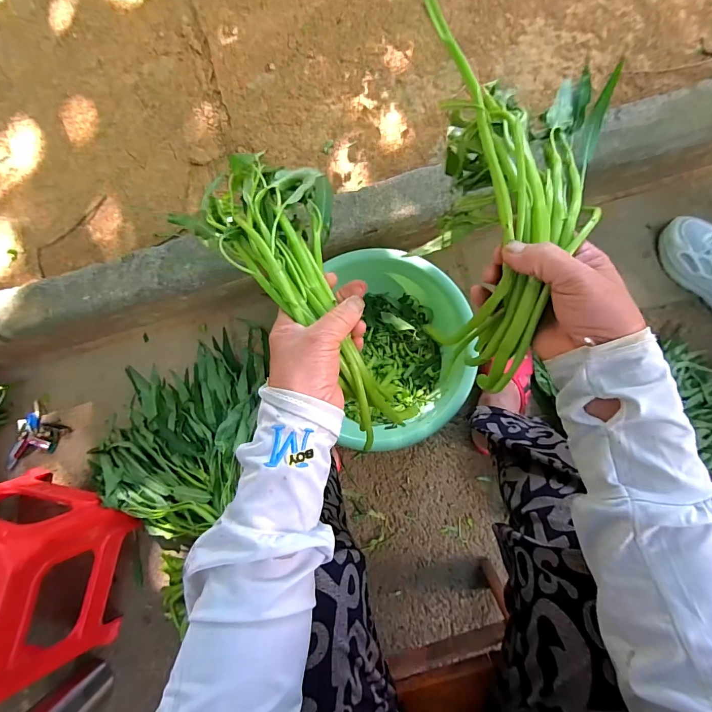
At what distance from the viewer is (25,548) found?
1.749 feet

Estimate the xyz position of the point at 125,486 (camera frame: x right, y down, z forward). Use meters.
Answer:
(-0.438, 0.248, 0.708)

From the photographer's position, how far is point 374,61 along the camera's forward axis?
0.752 meters

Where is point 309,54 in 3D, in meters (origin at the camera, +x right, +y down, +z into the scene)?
(-0.095, -0.622, 0.768)

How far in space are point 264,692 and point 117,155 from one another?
0.943 meters

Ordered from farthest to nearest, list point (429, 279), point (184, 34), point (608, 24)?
point (184, 34) > point (608, 24) > point (429, 279)

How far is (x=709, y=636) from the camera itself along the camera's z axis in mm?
202

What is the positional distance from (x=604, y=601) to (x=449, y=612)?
1.726 ft

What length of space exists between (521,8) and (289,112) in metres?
0.506

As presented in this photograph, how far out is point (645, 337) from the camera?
0.750 feet

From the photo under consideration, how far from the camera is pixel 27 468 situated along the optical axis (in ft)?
2.546

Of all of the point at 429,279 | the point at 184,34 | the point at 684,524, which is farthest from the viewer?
the point at 184,34

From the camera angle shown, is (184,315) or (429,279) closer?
(429,279)

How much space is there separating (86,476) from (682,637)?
3.060 feet

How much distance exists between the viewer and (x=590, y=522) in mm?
253

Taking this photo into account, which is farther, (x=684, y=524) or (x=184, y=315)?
(x=184, y=315)

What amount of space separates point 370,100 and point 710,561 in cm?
84.2

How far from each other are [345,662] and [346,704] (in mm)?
28

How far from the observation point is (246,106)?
768 mm

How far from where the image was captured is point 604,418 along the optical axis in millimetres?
242

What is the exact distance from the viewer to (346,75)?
75.7 centimetres

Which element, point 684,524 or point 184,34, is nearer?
point 684,524

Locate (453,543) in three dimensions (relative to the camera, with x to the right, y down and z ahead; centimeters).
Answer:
(18.0, 34.8, 69.0)
